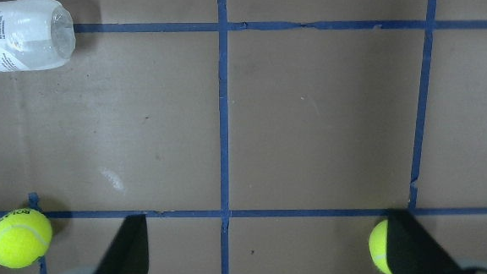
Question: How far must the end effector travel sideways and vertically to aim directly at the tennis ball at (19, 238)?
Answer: 26.1 cm left / 15.6 cm down

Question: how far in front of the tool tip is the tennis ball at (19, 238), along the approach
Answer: 27.4 cm

